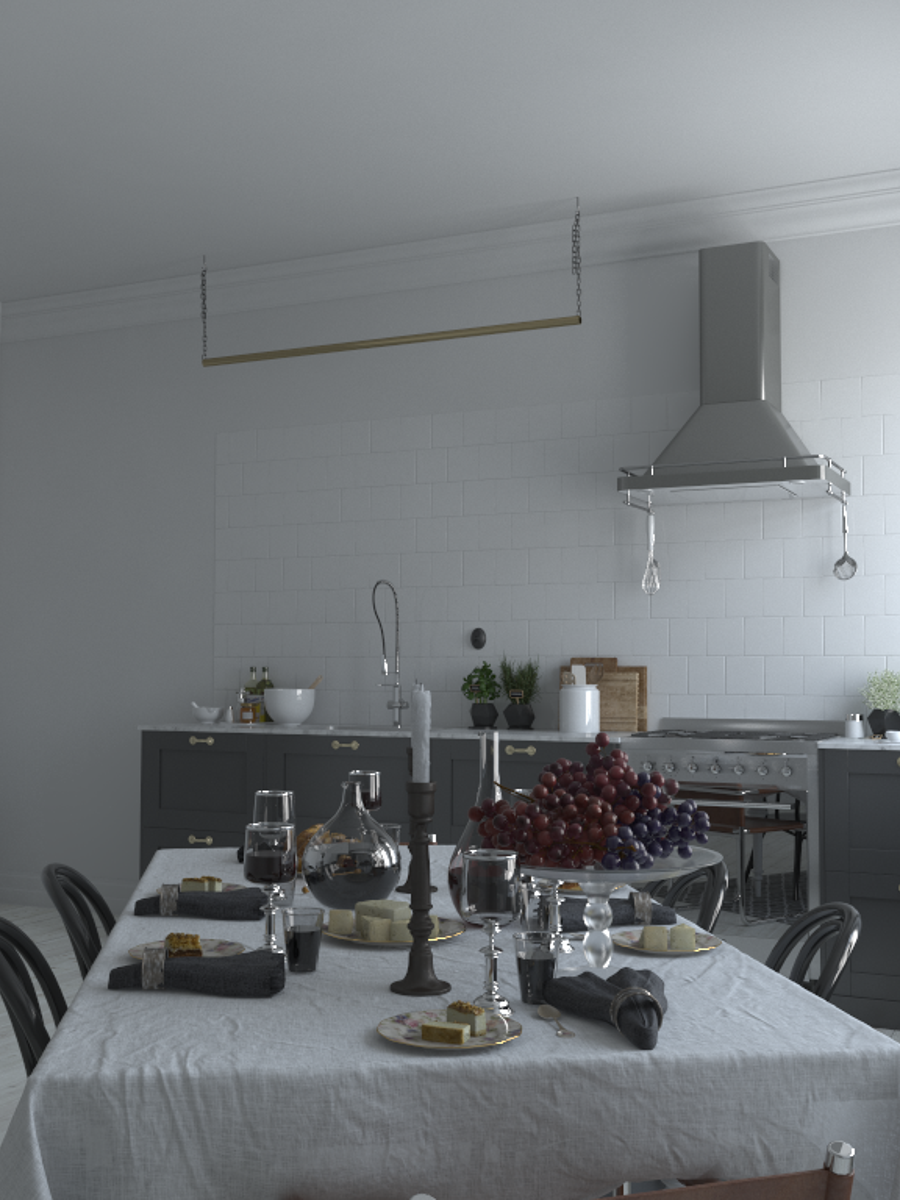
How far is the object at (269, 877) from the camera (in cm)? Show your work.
Edges: (268, 822), (268, 950)
Actual size ≈ 20.5 cm
Size in pixels = 950 − 822 = 128 px
Focal length ≈ 1390 px
Distance = focal length × actual size / size in pixels = 1390 × 20.5 / 128 = 222.6 cm
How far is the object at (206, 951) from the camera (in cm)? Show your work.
Edges: (128, 951), (248, 948)
Actual size ≈ 19.1 cm
Size in pixels = √((248 − 128)² + (951 − 948)²) = 120 px
Distance = focal length × actual size / size in pixels = 1390 × 19.1 / 120 = 221.2 cm
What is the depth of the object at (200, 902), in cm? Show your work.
Edges: (134, 907), (266, 902)
Actual size ≈ 24.8 cm
Size in pixels = √((266 − 134)² + (907 − 902)²) = 132 px
Distance = focal length × actual size / size in pixels = 1390 × 24.8 / 132 = 261.2 cm
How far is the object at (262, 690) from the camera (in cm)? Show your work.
Edges: (264, 665), (264, 721)
Actual size ≈ 28.3 cm
Size in pixels = 721 − 665 = 56 px
Distance = focal length × actual size / size in pixels = 1390 × 28.3 / 56 = 702.4 cm
